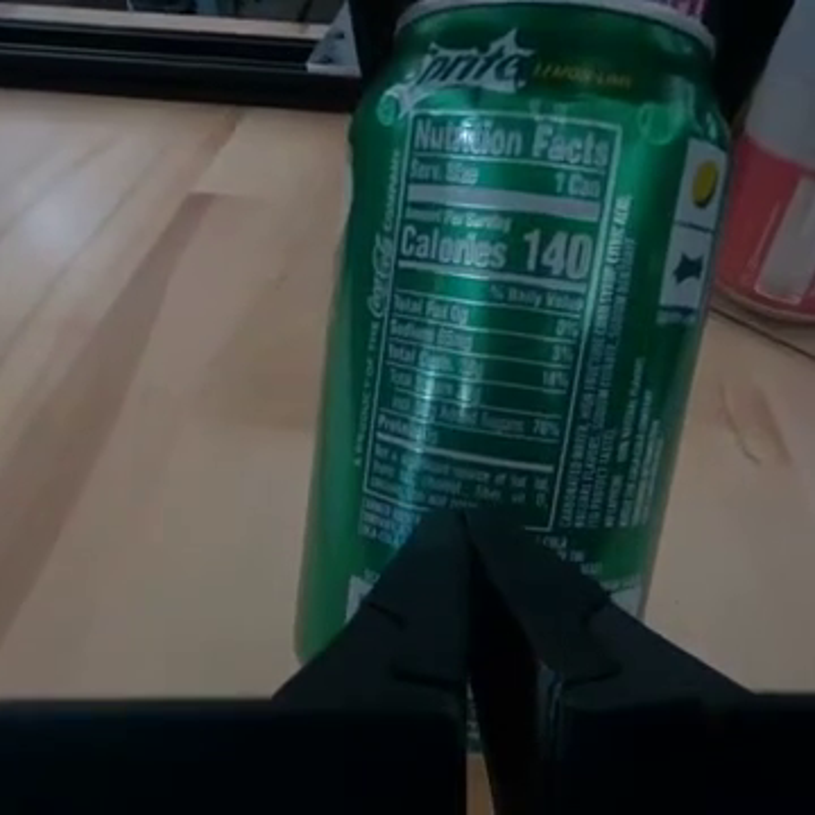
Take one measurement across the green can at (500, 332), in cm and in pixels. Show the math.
Physical size: about 5.7 cm
Opposite edges: (331, 314), (696, 354)
Apparent size = sqrt((696 - 331)^2 + (354 - 314)^2) = 367 px
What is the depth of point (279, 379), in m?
0.241
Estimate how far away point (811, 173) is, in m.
0.233
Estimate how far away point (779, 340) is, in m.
0.266
